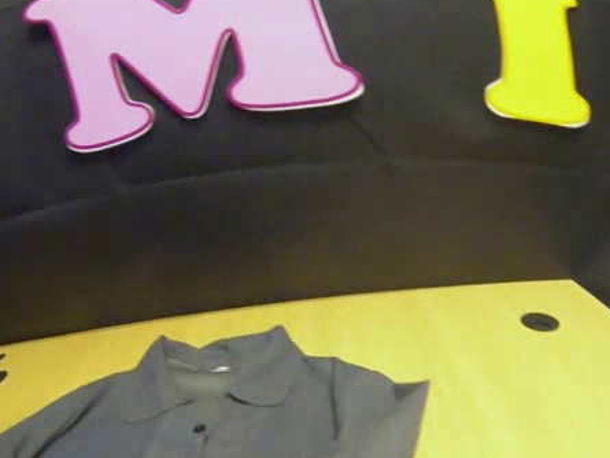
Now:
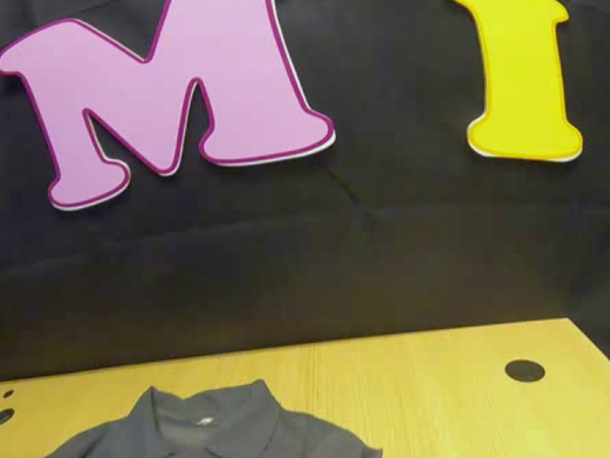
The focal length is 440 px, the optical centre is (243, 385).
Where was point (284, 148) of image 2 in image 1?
[312, 97]
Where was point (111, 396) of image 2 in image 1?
[115, 352]
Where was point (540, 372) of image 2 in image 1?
[555, 323]
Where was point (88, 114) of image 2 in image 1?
[115, 59]
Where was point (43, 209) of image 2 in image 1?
[57, 152]
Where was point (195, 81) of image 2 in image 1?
[228, 31]
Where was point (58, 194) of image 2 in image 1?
[75, 135]
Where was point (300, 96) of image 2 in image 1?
[331, 50]
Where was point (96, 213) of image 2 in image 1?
[114, 155]
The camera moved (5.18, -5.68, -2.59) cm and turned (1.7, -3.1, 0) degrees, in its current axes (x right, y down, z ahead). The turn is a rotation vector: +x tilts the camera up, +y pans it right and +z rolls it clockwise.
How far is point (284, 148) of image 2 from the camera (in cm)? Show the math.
In image 1: (312, 97)
Lens distortion: too large to triangulate
Estimated depth ≈ 42.5 cm
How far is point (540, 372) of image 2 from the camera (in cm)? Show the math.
In image 1: (555, 323)
Lens distortion: too large to triangulate
Estimated depth ≈ 48.2 cm
